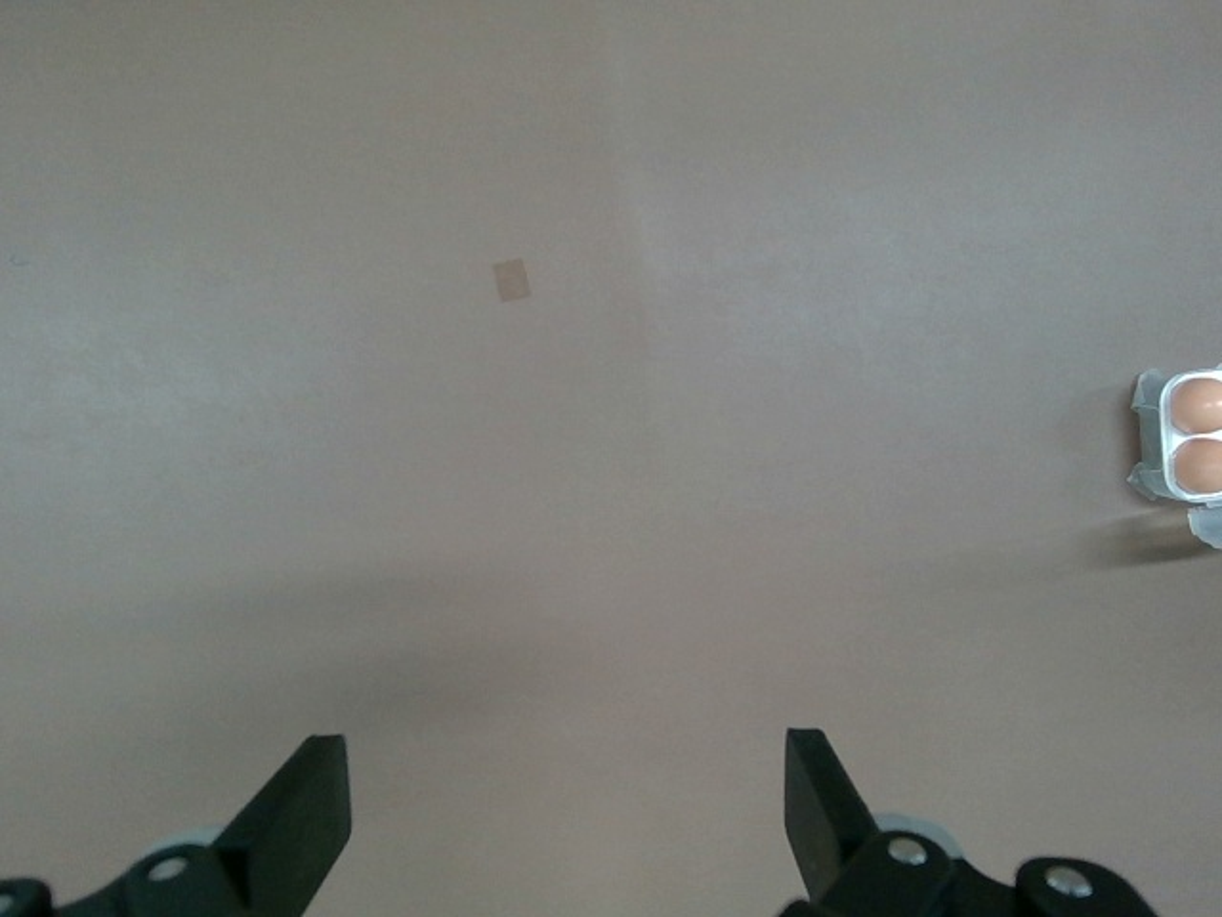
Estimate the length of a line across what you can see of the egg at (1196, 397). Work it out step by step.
Physical size ≈ 4.0 cm
Opposite edges: (1196, 379), (1196, 432)
Size in the image = 432 − 379 = 53 px
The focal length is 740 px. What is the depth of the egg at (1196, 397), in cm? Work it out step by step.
Depth = focal length × physical size ÷ size in the image = 740 × 4.0 ÷ 53 = 55.8 cm
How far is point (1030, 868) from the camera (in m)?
0.10
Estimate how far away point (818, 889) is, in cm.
8.9
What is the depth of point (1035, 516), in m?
0.59
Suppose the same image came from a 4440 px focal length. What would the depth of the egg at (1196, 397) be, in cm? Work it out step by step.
Depth = focal length × physical size ÷ size in the image = 4440 × 4.0 ÷ 53 = 335.1 cm
